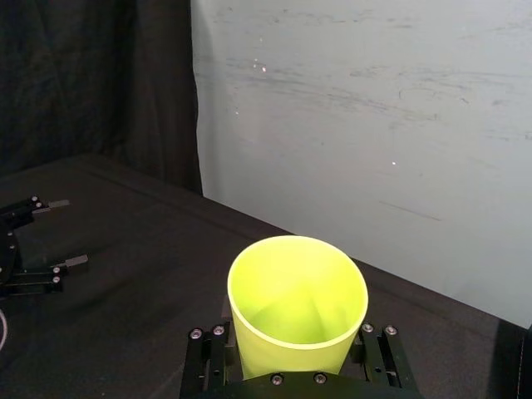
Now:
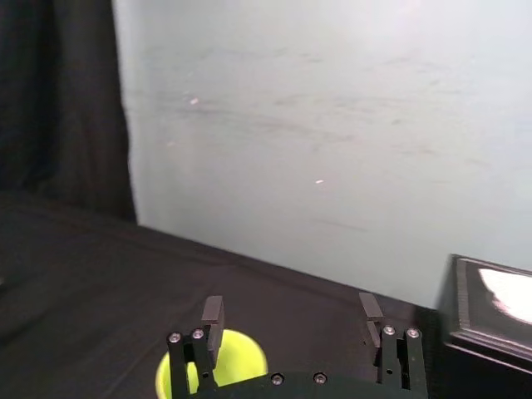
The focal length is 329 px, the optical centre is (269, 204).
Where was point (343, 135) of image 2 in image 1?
[428, 114]
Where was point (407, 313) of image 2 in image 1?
[491, 329]
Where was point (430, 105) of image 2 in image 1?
out of view
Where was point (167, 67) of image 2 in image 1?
[238, 32]
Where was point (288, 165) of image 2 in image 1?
[360, 144]
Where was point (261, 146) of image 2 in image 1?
[332, 121]
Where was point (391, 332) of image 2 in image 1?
on the gripper
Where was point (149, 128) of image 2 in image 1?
[216, 96]
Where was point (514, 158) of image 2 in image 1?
out of view
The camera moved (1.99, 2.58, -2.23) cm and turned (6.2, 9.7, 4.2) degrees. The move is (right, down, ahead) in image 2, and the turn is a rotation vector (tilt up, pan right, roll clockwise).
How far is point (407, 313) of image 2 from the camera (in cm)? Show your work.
In image 1: (491, 329)
Lens distortion: small
Corrected for the turn = (491, 329) rotated by (-6.2, -9.7, -4.2) degrees = (434, 343)
Disparity in y = 343 - 313 = 30 px
Pixels from centre = 343 - 204 = 139 px
Depth = (focal length * move down - pixels from centre * move ahead) / disparity = (329 * 2.58 - 139 * (-2.23)) / 30 = (848.82 - (-309.97)) / 30 = 1158.79 / 30 = 38.6 cm
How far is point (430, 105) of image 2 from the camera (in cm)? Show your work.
In image 1: out of view, so can't triangulate
Estimated depth ~ 54.6 cm
